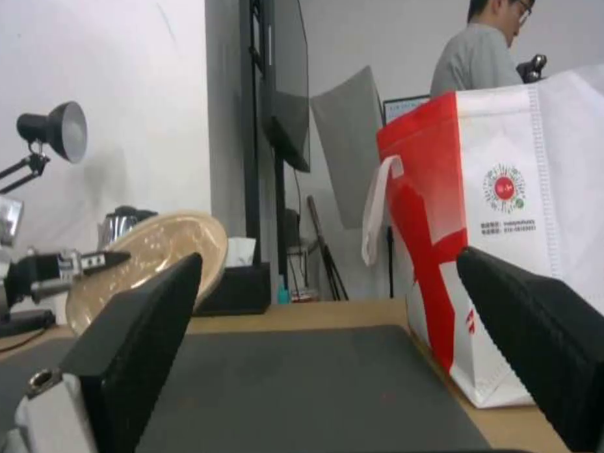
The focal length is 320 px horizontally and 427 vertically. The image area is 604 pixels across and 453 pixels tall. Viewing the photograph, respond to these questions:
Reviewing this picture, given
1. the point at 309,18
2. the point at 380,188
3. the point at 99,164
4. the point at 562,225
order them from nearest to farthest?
the point at 562,225 < the point at 380,188 < the point at 99,164 < the point at 309,18

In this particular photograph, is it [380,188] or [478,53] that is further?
[478,53]

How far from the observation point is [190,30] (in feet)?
3.134

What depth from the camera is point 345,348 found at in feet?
1.867

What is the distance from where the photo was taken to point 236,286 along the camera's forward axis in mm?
839

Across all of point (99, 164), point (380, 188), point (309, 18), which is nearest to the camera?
point (380, 188)

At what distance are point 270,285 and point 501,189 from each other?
0.639 m

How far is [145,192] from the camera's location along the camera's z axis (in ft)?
3.229

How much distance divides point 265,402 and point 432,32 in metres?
3.076

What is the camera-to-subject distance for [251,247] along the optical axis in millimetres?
895

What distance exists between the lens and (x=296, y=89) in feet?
4.254

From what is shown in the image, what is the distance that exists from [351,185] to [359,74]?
493mm

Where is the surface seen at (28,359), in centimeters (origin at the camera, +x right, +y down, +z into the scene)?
(-53.1, 19.3, 61.7)

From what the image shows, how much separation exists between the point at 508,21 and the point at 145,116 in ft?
4.340

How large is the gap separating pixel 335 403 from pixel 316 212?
2644 mm

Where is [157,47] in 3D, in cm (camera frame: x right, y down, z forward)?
(-44.0, -41.0, 96.9)

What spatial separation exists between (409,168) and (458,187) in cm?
7.1

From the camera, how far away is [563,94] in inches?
14.24

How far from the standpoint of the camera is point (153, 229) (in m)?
0.545

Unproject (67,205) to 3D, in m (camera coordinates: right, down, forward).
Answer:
(-0.751, -0.052, 1.019)

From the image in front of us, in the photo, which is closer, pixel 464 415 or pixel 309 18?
pixel 464 415

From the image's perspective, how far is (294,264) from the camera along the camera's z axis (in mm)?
2118

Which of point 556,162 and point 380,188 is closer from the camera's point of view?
point 556,162
